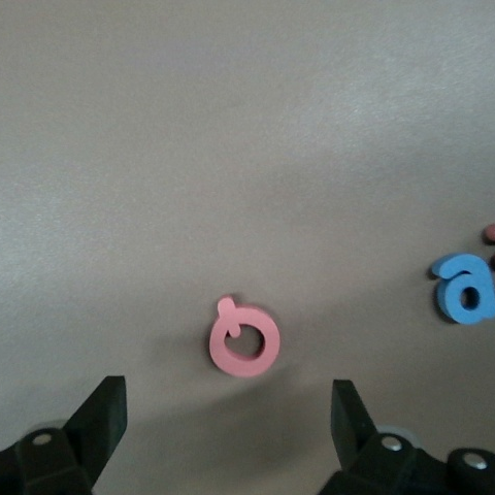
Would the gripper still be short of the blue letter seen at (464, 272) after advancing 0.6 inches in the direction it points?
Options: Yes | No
Yes
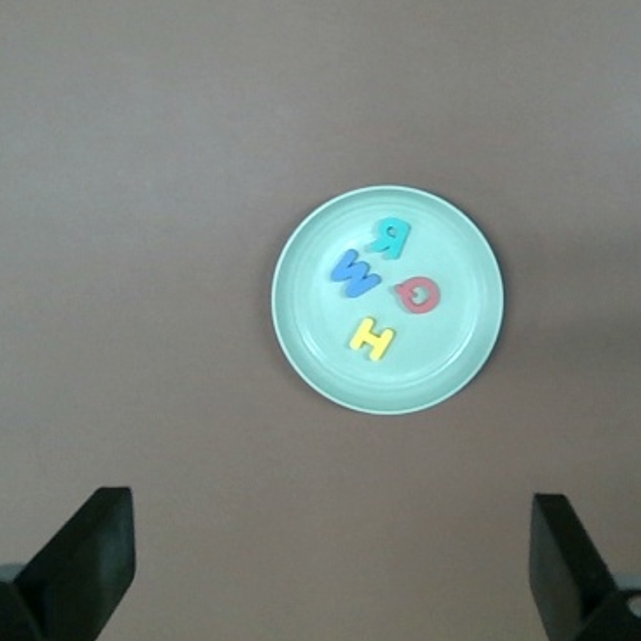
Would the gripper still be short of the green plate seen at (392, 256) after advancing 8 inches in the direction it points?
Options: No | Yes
Yes
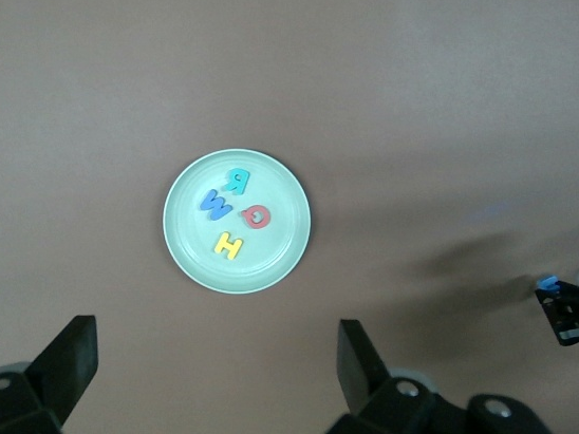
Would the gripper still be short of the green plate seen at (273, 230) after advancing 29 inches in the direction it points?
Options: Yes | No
No
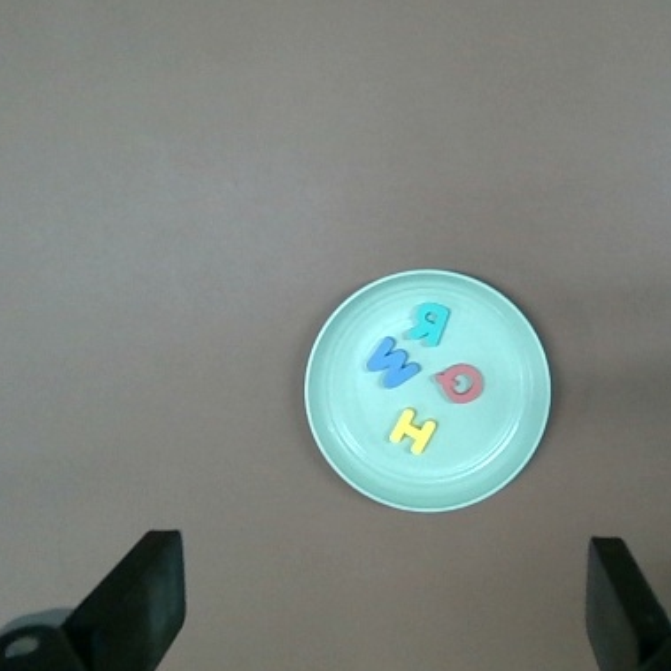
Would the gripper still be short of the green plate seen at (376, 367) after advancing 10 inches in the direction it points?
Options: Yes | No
Yes
